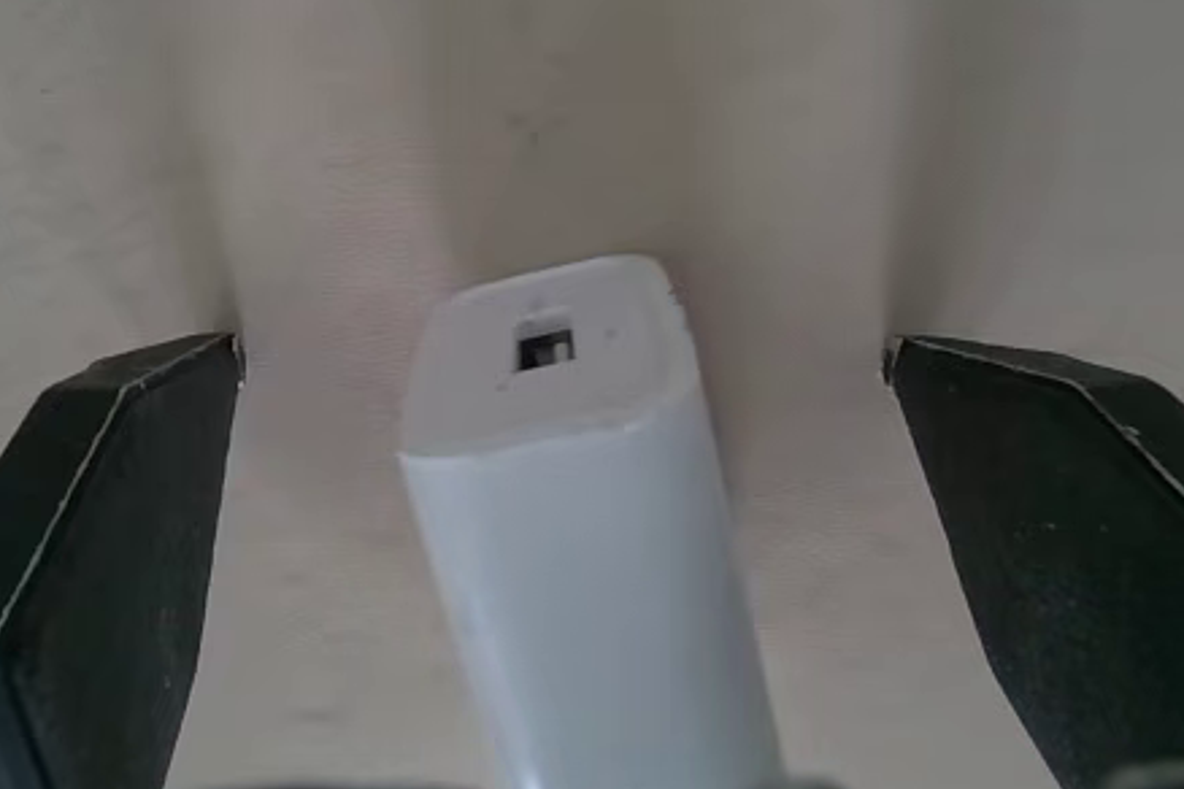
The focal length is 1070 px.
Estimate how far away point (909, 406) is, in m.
0.097
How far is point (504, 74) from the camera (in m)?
0.099
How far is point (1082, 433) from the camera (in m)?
0.074
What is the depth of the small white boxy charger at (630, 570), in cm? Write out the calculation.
Physical size ≈ 2.3 cm
Edges: (446, 612), (731, 548)
Size in the image = √((731 − 446)² + (612 − 548)²) = 292 px
Distance = focal length × physical size / size in the image = 1070 × 2.3 / 292 = 8.4 cm
